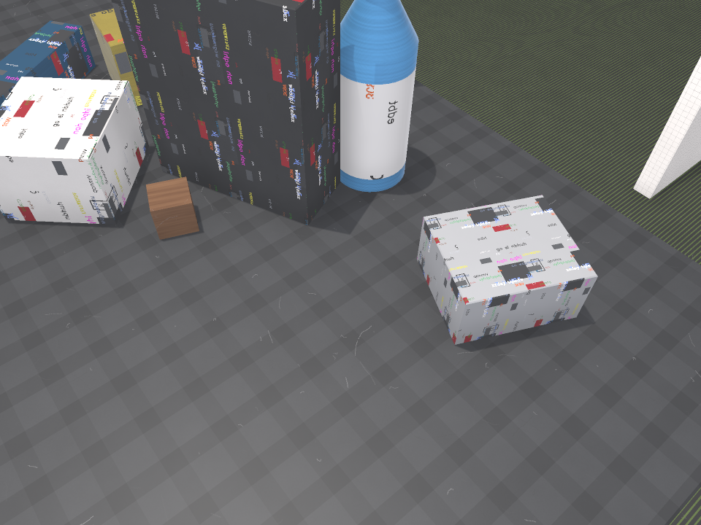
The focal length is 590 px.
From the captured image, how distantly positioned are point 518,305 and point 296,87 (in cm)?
21.6

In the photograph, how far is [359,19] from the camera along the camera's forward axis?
433 millimetres

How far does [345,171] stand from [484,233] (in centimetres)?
15.3

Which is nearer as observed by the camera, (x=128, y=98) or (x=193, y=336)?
(x=193, y=336)

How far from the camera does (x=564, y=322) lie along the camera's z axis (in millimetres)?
450

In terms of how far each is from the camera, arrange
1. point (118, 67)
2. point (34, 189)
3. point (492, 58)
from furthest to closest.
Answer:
1. point (492, 58)
2. point (118, 67)
3. point (34, 189)

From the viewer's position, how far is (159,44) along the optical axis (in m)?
0.438

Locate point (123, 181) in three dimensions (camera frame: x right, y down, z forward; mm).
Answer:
(-198, -71, 519)

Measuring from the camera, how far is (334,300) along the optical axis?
46.0cm

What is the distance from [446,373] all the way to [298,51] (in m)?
0.241

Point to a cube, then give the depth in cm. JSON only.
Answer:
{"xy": [171, 208], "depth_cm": 47.7}

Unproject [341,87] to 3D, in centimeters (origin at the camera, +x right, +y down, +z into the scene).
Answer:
(-0.7, -13.8, 47.1)

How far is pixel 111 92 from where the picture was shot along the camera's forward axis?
1.669 ft

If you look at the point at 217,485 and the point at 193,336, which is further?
the point at 193,336

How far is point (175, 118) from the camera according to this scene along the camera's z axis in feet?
1.608

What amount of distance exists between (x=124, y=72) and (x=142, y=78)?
0.435ft

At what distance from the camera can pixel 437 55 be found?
6.877ft

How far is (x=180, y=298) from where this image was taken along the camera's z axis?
18.08 inches
